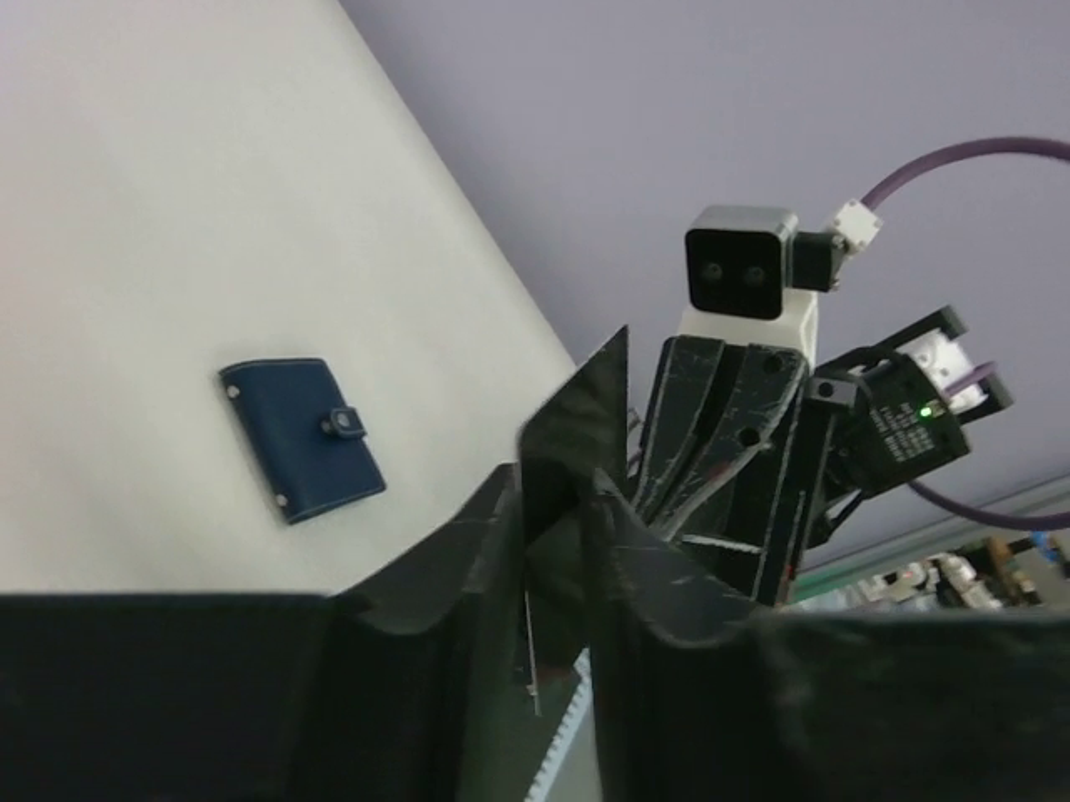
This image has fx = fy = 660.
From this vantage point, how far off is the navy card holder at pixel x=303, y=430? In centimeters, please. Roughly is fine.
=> I'd estimate 41 centimeters.
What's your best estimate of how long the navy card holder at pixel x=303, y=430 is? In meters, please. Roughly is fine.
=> close to 0.10 meters
